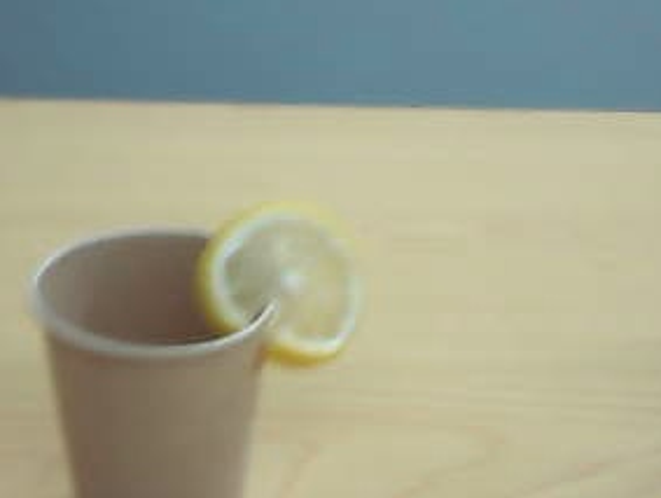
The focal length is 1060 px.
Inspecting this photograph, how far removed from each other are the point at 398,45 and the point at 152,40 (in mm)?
344

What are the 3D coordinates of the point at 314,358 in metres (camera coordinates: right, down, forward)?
(-0.005, 0.033, 0.319)

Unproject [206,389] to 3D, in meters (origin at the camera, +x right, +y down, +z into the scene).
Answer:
(-0.035, 0.040, 0.305)

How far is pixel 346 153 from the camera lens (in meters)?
0.666

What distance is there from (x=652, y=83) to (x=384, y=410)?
62.67 inches

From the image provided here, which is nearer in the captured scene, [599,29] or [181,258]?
[181,258]

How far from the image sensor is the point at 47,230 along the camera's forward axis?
0.552 meters

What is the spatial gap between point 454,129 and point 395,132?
4.2 cm

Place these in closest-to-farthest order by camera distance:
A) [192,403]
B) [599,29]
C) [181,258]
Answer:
[192,403] → [181,258] → [599,29]

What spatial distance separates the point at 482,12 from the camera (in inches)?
58.67

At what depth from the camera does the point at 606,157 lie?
682mm

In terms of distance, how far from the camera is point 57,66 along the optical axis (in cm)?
132.2

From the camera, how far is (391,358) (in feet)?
1.519

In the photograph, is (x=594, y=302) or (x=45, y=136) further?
(x=45, y=136)

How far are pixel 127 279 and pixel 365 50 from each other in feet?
3.764

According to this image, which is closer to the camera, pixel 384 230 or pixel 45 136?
pixel 384 230

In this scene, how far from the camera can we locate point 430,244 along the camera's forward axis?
563 mm

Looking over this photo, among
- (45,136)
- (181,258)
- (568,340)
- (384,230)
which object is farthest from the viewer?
(45,136)

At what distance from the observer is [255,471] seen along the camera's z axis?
15.46 inches

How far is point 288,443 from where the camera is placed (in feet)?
1.337

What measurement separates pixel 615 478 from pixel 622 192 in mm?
275

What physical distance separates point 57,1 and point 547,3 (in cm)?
70.2

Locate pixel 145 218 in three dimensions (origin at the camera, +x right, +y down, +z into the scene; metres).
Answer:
(-0.099, -0.016, 0.569)
